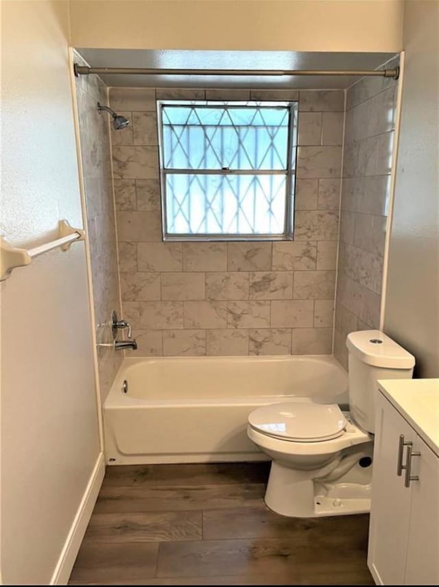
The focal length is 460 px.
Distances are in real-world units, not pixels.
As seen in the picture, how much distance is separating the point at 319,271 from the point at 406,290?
104 centimetres

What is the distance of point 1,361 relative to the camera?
4.05 ft

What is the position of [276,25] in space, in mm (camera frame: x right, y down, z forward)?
(258, -1209, 2057)

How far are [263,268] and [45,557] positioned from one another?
2.06m

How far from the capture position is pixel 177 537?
79.6 inches

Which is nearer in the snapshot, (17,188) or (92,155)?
(17,188)

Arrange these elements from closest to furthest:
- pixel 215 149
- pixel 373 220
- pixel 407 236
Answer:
pixel 407 236 < pixel 373 220 < pixel 215 149

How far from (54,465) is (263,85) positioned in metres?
2.35

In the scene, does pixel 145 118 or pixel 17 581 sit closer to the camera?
pixel 17 581

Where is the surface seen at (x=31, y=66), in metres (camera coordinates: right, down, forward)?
(-0.63, -0.77, 1.54)

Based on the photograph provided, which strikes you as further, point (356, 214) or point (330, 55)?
point (356, 214)

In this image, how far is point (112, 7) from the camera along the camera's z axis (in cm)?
202

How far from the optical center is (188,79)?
8.58ft

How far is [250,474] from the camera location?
2.47m

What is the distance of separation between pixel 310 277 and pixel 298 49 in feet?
4.80

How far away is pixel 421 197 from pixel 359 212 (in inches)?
28.7

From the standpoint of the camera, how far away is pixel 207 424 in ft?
8.29

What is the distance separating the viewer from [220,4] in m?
2.03

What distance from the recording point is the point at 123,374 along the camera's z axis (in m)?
2.95

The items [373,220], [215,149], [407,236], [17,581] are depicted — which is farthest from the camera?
[215,149]

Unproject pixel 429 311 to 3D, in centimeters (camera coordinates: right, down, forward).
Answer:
(86, 7, 187)

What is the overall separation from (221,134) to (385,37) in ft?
3.95

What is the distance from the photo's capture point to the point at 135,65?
91.6 inches
